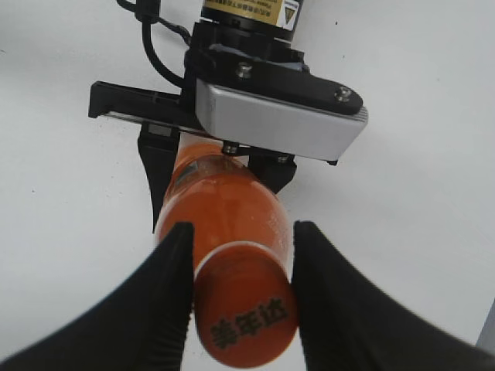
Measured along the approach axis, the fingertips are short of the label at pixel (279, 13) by 0.104 m.
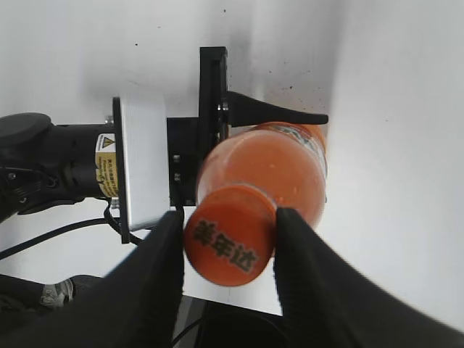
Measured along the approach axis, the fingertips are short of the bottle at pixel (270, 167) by 0.022 m.
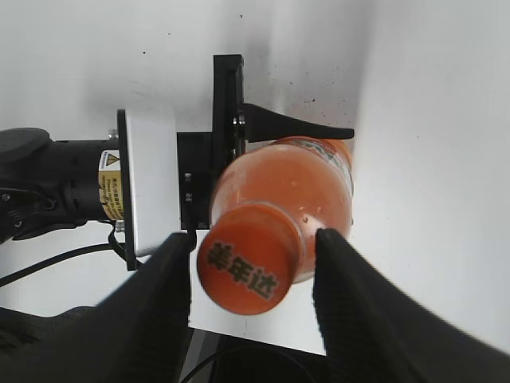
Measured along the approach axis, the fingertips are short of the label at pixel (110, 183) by 0.107 m.
